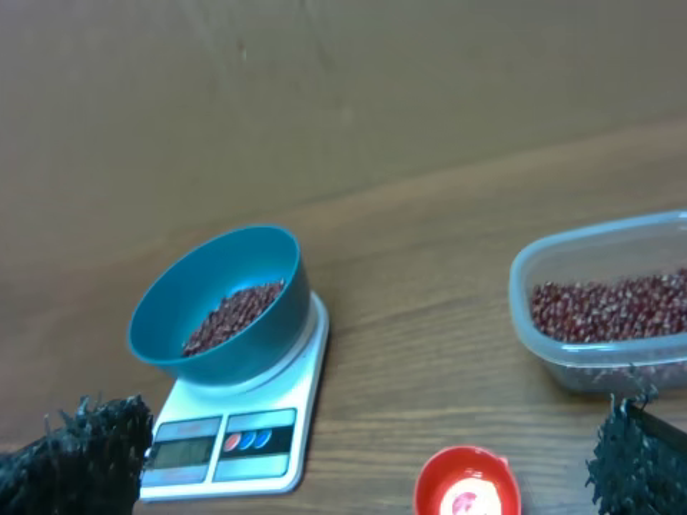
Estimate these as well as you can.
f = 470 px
Question: In gripper coordinates, how is the round red scoop at pixel (464, 485) offset from the fingertips? (Unit: inches)
Answer: Right 2.1 in, down 7.3 in, forward 5.4 in.

Question: Aligning with the scale at pixel (232, 429). Lateral correction? Vertical correction? (Unit: inches)
Answer: Left 4.9 in, down 8.8 in.

Question: In gripper-forward terms, how far away is the bowl at pixel (251, 258) from the tips? (Unit: inches)
Answer: 14.5 in.

Question: To center the gripper on the bowl at pixel (251, 258), go left or right?
Answer: Left.

Question: Along the approach direction, how far must the gripper still advance to reach the scale at pixel (232, 429)? (Unit: inches)
Answer: 8.7 in.

